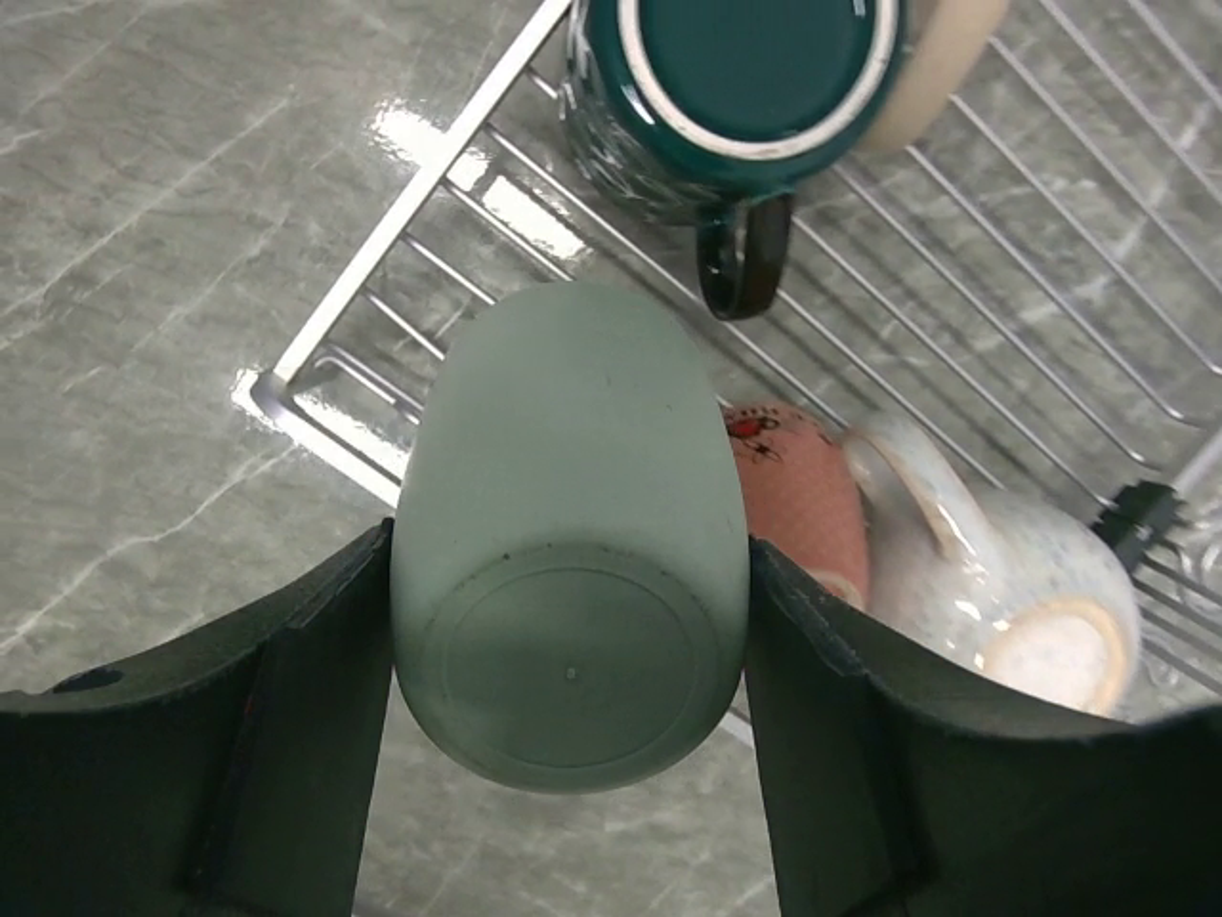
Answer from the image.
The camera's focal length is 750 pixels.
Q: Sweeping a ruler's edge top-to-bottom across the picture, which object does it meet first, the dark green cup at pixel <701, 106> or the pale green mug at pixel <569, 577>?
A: the dark green cup
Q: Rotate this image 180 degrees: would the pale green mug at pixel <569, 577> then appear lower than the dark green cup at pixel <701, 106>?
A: no
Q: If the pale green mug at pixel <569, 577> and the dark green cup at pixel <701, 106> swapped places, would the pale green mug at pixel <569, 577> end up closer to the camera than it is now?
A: no
